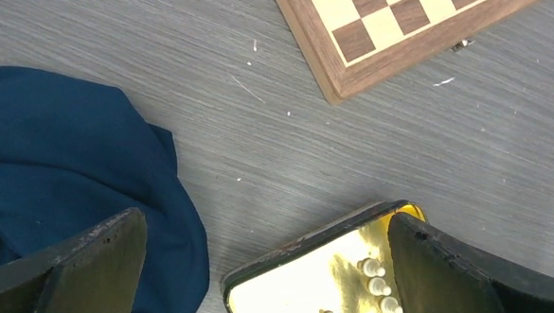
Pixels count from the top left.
[INFO] the surface at x=37, y=283 depth value: 0.080m.
[INFO] the surface at x=272, y=126 or the surface at x=16, y=225 farther away: The surface at x=272, y=126.
[INFO] distance to the surface at x=474, y=78 minus distance to the surface at x=410, y=290: 0.283m.
[INFO] the surface at x=169, y=157 distance to camera: 0.323m.
[INFO] range the surface at x=16, y=225 to the surface at x=169, y=157: 0.119m.
